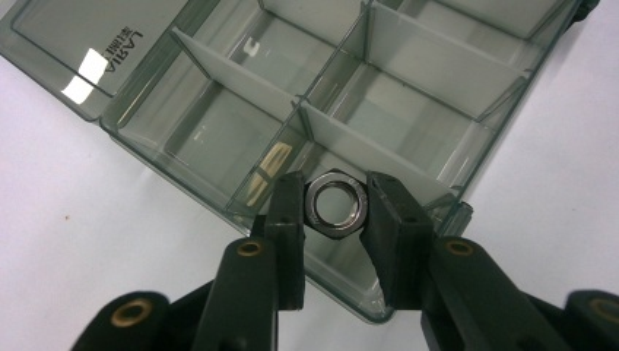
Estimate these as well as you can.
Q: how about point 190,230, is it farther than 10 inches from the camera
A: Nope
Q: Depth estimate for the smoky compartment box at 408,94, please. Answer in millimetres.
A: 154
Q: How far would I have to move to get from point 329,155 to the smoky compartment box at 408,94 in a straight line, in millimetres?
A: 49
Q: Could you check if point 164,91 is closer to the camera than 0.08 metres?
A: Nope
